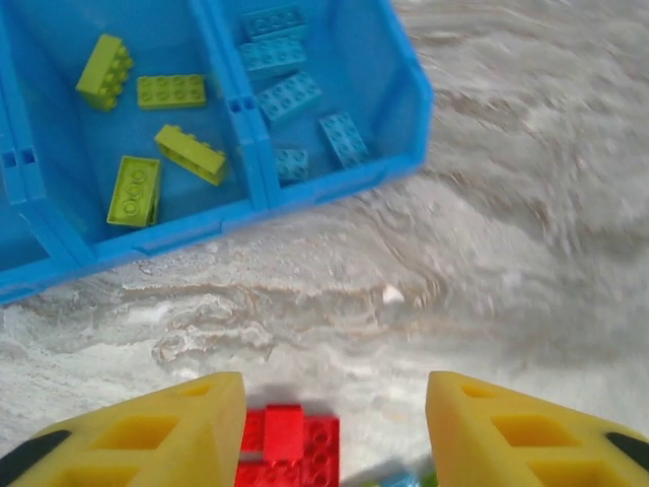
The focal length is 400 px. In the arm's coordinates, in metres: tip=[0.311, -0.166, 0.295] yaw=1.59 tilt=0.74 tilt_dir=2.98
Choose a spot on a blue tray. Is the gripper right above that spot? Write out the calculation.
Blue tray: pixel (64, 147)
Going straight down, the gripper lands at: (285, 368)
Gap right in the image ≈ -0.187 m
Gap up in the image ≈ 0.173 m
Image right, in the arm's axes = (cos(yaw), sin(yaw)) = (cos(1.59), sin(1.59)) = (-0.019, 1.000)
Image up, in the arm's axes = (-sin(yaw), cos(yaw)) = (-1.000, -0.019)
Move = gap right × image right + gap up × image up = -0.187 × (-0.019, 1.000) + 0.173 × (-1.000, -0.019) = (-0.169, -0.190) m
Target = tip + move = (0.311, -0.166) + (-0.169, -0.190) = (0.142, -0.356) m
Length of the move = √((-0.169)² + (-0.190)²) = 0.254 m
Lined up (within 0.02 m)? 0.254 ≥ 0.02, so no
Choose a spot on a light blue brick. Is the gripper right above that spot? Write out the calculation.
Light blue brick: pixel (294, 95)
Going straight down, the gripper lands at: (285, 368)
Gap right in the image ≈ 0.001 m
Gap up in the image ≈ 0.266 m
Image right, in the arm's axes = (cos(yaw), sin(yaw)) = (cos(1.59), sin(1.59)) = (-0.019, 1.000)
Image up, in the arm's axes = (-sin(yaw), cos(yaw)) = (-1.000, -0.019)
Move = gap right × image right + gap up × image up = 0.001 × (-0.019, 1.000) + 0.266 × (-1.000, -0.019) = (-0.266, -0.004) m
Target = tip + move = (0.311, -0.166) + (-0.266, -0.004) = (0.045, -0.170) m
Length of the move = √((-0.266)² + (-0.004)²) = 0.266 m
Lined up (within 0.02 m)? 0.266 ≥ 0.02, so no
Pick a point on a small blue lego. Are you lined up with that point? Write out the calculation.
Small blue lego: pixel (341, 132)
Going straight down, the gripper lands at: (285, 368)
Gap right in the image ≈ 0.048 m
Gap up in the image ≈ 0.227 m
Image right, in the arm's axes = (cos(yaw), sin(yaw)) = (cos(1.59), sin(1.59)) = (-0.019, 1.000)
Image up, in the arm's axes = (-sin(yaw), cos(yaw)) = (-1.000, -0.019)
Move = gap right × image right + gap up × image up = 0.048 × (-0.019, 1.000) + 0.227 × (-1.000, -0.019) = (-0.228, 0.044) m
Target = tip + move = (0.311, -0.166) + (-0.228, 0.044) = (0.083, -0.122) m
Length of the move = √((-0.228)² + 0.044²) = 0.232 m
Lined up (within 0.02 m)? 0.232 ≥ 0.02, so no
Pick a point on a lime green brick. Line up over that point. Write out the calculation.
Lime green brick: pixel (104, 75)
Going straight down, the gripper lands at: (285, 368)
Gap right in the image ≈ -0.177 m
Gap up in the image ≈ 0.261 m
Image right, in the arm's axes = (cos(yaw), sin(yaw)) = (cos(1.59), sin(1.59)) = (-0.019, 1.000)
Image up, in the arm's axes = (-sin(yaw), cos(yaw)) = (-1.000, -0.019)
Move = gap right × image right + gap up × image up = -0.177 × (-0.019, 1.000) + 0.261 × (-1.000, -0.019) = (-0.258, -0.182) m
Target = tip + move = (0.311, -0.166) + (-0.258, -0.182) = (0.053, -0.348) m
Length of the move = √((-0.258)² + (-0.182)²) = 0.316 m
Lined up before moving (within 0.02 m)? 0.316 ≥ 0.02, so no
